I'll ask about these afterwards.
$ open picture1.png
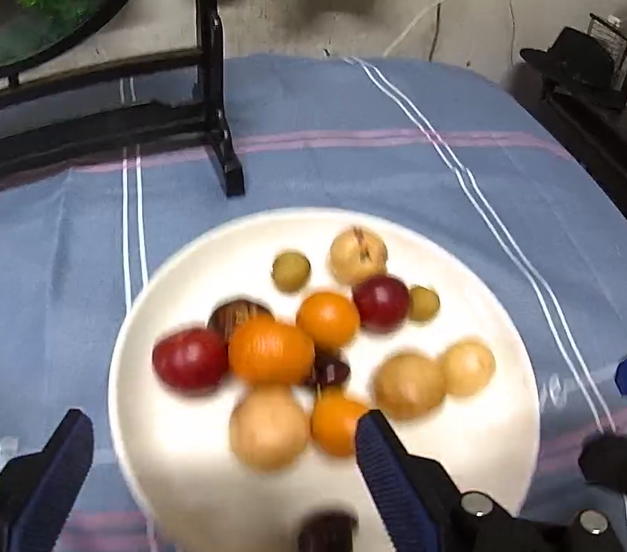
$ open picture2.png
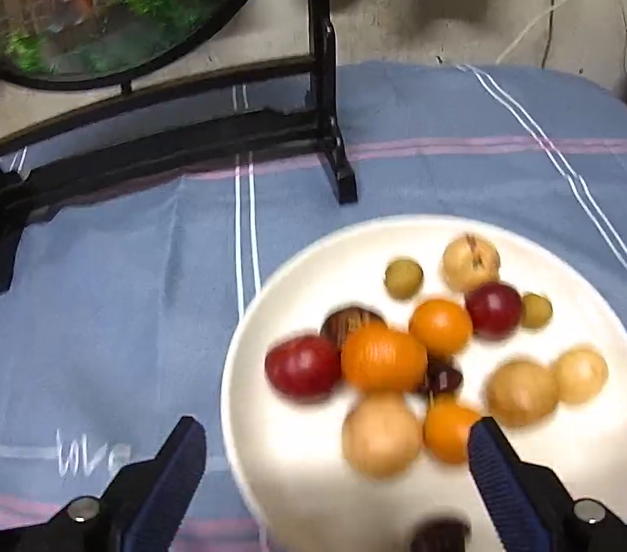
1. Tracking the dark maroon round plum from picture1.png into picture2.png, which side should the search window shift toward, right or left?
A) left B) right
B) right
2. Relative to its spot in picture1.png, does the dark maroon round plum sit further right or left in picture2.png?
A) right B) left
A) right
